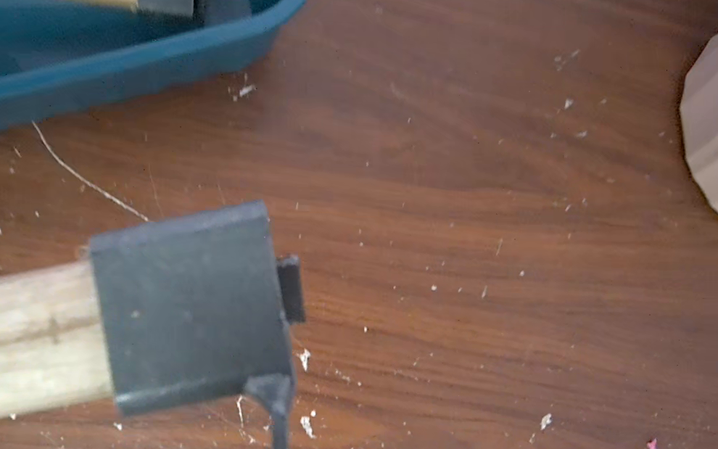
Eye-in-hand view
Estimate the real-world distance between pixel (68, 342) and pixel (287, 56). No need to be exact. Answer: 27 centimetres
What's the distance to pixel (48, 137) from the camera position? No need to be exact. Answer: Depth: 26 centimetres.
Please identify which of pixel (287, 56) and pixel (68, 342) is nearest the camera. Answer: Pixel (68, 342) is closer to the camera.
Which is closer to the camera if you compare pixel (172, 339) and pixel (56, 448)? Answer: Looks like pixel (172, 339).
